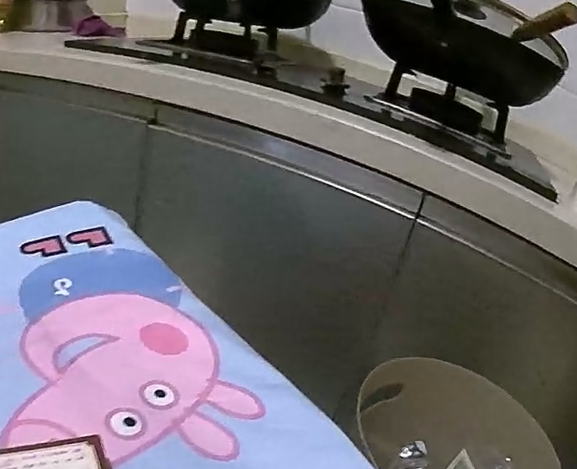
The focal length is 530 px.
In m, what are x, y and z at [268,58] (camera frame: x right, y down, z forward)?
(-0.020, -0.315, 0.910)

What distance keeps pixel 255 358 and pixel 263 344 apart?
39.7 cm

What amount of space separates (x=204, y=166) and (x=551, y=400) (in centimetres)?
55.4

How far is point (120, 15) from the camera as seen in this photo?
124.1cm

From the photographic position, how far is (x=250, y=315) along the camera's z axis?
29.87 inches

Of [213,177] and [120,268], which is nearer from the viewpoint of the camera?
[120,268]

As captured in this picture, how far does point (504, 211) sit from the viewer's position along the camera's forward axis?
0.574m

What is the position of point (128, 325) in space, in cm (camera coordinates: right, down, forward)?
(-11.5, 6.5, 36.6)

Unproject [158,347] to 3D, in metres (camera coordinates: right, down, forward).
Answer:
(-0.091, 0.078, 0.356)

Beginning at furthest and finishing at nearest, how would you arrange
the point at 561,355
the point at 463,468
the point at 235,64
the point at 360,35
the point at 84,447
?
the point at 360,35 > the point at 235,64 > the point at 561,355 > the point at 463,468 > the point at 84,447

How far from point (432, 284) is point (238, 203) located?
0.273 meters

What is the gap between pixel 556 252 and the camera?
561 mm

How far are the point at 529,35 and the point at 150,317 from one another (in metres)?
0.561

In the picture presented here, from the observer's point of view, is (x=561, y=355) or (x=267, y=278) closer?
(x=561, y=355)

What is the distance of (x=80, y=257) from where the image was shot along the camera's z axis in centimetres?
42.2

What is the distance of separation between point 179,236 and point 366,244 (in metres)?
0.275

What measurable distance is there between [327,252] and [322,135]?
0.151 m

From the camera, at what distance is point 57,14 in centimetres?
106.7

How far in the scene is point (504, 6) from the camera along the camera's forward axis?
59.1cm

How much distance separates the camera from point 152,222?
0.772 m

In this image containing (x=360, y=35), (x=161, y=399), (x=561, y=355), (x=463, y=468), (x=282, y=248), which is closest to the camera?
(x=161, y=399)

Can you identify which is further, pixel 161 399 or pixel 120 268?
pixel 120 268

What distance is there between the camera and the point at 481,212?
58.5 cm
